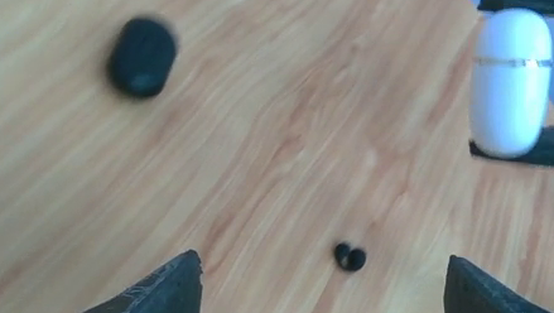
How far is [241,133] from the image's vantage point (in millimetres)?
428

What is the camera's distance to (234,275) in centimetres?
37.7

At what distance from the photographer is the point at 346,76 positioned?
52.5 centimetres

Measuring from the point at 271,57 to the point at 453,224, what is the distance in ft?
0.793

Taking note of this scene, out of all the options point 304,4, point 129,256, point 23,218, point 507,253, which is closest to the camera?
point 23,218

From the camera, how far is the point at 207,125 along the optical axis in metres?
0.414

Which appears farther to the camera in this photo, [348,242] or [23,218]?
[348,242]

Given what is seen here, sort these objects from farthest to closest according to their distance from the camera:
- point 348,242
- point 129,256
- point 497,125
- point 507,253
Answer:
point 507,253, point 348,242, point 129,256, point 497,125

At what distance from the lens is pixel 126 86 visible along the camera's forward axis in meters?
0.371

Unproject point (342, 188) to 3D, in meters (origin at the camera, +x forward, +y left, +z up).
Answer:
(0.466, -0.057, -0.028)

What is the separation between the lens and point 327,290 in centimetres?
41.5

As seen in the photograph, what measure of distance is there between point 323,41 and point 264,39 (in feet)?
0.232

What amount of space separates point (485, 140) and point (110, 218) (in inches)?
9.77

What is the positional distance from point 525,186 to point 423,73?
19.1cm

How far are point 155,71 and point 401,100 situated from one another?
275 mm

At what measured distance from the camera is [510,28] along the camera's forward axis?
6.51 inches

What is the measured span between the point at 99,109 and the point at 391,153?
10.70 inches

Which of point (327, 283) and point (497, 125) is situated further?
point (327, 283)

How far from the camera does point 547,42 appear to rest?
163mm

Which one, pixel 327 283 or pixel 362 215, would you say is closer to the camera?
pixel 327 283

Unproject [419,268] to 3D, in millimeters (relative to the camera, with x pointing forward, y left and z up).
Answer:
(481, -130, -101)

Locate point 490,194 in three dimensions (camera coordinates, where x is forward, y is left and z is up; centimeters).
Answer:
(58.8, -23.7, -4.2)

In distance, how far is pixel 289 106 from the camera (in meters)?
0.468
